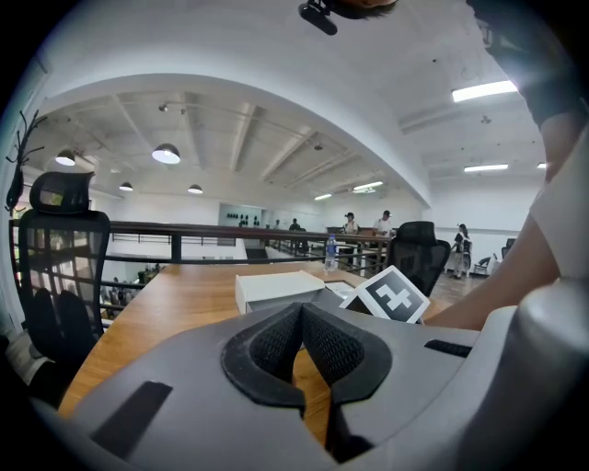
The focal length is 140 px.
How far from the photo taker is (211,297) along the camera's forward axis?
37.8 centimetres

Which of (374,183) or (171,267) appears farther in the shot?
(374,183)

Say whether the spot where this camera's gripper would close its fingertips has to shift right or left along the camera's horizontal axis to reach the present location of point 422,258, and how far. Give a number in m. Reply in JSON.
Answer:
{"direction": "right", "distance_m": 0.873}

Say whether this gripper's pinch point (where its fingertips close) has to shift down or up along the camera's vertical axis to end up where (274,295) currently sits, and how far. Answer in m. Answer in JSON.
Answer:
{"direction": "down", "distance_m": 0.097}

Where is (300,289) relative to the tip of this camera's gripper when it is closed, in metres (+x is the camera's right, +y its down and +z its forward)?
(-0.003, 0.100, 0.263)

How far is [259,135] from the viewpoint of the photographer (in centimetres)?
345.3

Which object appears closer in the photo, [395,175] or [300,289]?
[300,289]

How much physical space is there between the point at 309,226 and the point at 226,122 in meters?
4.949

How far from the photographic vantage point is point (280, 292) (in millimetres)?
343

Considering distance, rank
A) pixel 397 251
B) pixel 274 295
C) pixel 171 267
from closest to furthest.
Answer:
pixel 274 295, pixel 171 267, pixel 397 251

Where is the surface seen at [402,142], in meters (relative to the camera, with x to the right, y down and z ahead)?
(2.248, -2.006, 2.256)

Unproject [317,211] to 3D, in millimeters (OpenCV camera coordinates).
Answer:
(868, -1109, 6464)

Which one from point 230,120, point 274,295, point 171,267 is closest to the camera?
point 274,295

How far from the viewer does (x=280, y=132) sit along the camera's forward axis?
3.320 metres

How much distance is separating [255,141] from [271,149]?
621 mm

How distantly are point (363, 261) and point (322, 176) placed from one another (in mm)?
3922

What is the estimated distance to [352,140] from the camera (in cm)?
142.9

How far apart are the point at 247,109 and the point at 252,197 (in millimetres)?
3667

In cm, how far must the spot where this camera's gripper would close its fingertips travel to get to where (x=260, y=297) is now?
23.5

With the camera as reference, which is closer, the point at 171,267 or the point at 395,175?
the point at 171,267

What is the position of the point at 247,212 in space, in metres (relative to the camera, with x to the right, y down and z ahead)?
(-2.206, -0.966, 5.699)

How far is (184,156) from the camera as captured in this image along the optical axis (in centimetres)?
379.0

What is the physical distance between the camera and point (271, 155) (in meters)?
4.486

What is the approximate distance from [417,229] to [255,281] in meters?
1.137

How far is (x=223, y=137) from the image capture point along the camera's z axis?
11.149ft

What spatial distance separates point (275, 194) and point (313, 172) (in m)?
2.060

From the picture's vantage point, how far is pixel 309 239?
3.948 feet
